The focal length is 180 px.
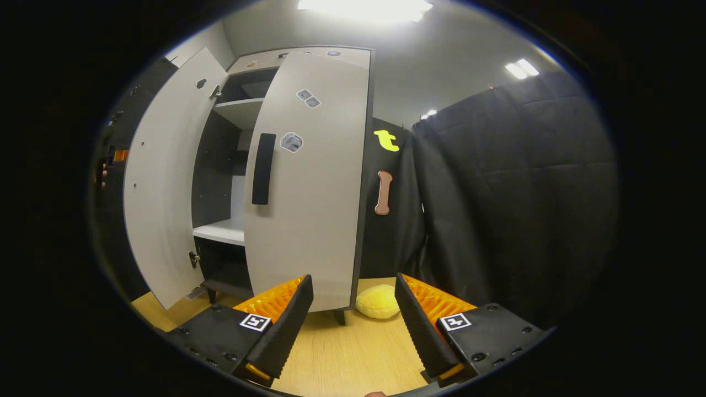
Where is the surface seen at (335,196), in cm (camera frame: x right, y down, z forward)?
(-3.7, -1.5, 38.1)

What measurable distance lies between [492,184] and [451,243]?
47.4 cm

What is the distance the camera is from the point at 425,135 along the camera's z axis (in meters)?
1.242

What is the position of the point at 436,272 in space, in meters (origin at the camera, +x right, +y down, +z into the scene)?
(0.563, 0.532, 0.999)

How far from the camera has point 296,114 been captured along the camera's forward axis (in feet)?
1.072

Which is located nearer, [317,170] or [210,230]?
[317,170]

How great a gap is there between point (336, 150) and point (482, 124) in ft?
3.102

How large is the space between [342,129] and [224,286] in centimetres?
71.8

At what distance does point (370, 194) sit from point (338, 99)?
2.594 ft

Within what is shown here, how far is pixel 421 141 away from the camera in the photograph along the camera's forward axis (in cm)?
128.6

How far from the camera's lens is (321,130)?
13.95 inches

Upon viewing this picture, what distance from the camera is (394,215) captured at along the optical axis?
3.917ft

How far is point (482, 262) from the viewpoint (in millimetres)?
715

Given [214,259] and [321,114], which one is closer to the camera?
[321,114]

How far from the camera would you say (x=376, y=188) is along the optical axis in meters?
1.117

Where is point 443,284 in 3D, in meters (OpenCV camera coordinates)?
(0.587, 0.603, 0.915)

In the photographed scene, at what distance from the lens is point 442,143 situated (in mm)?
1067

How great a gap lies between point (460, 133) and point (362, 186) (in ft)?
3.114

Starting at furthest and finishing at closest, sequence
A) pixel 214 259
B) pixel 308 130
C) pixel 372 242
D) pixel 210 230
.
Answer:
pixel 372 242 → pixel 214 259 → pixel 210 230 → pixel 308 130

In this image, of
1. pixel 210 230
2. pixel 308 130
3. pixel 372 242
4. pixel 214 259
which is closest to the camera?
pixel 308 130

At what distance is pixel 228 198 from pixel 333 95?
60.7 cm

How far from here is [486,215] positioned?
741 millimetres

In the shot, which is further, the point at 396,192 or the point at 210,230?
the point at 396,192
